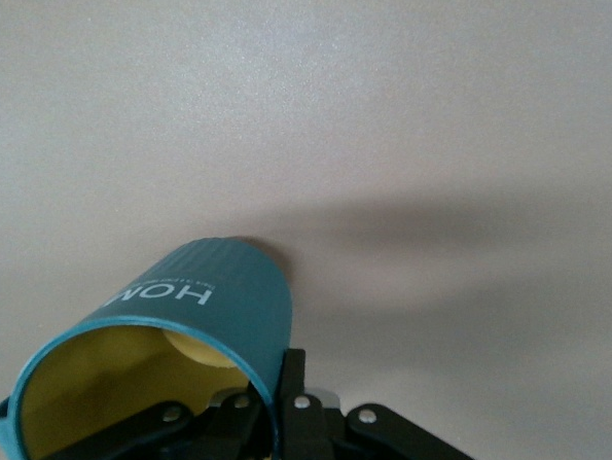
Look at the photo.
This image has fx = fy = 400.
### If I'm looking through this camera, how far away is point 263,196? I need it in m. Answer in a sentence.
The depth of point 263,196 is 0.217 meters.

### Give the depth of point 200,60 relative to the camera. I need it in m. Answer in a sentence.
In camera coordinates, point 200,60 has a depth of 0.205 meters.

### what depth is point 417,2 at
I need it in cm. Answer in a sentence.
From the viewpoint of this photo, point 417,2 is 18.9 centimeters away.

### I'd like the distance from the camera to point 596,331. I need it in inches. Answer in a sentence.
From where the picture was taken, point 596,331 is about 8.4 inches away.

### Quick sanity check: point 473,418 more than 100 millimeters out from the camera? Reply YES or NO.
YES.

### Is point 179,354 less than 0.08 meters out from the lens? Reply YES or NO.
NO.

